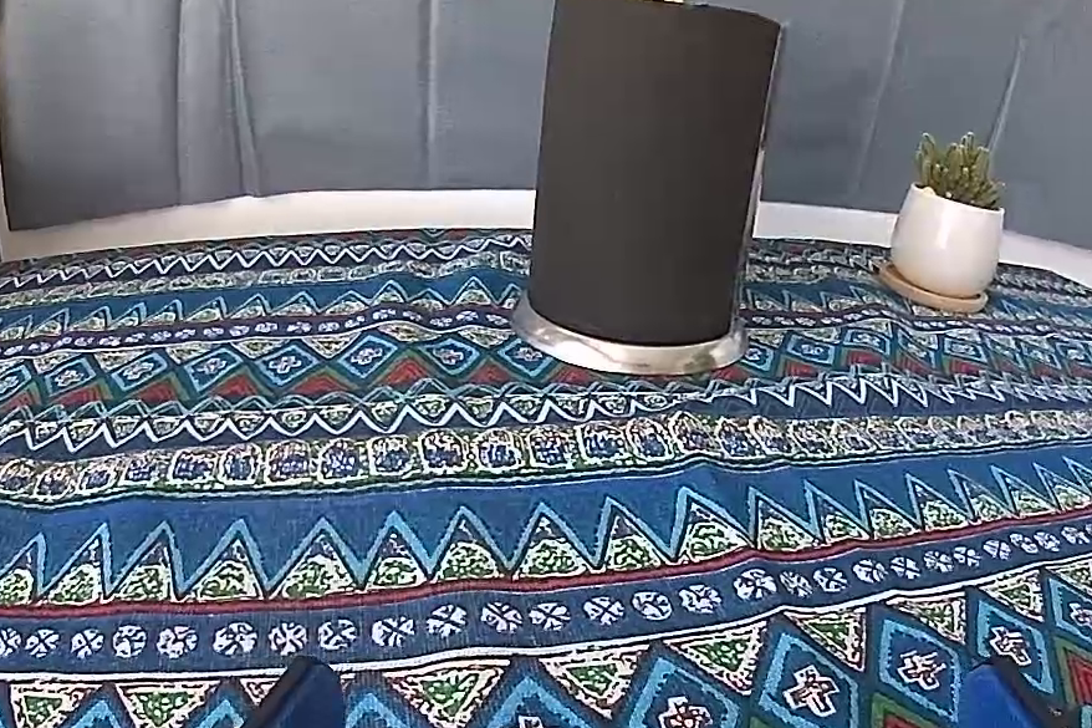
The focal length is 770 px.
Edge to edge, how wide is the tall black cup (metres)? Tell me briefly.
The tall black cup: about 0.10 meters.
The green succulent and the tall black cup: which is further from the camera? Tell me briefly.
It would be the green succulent.
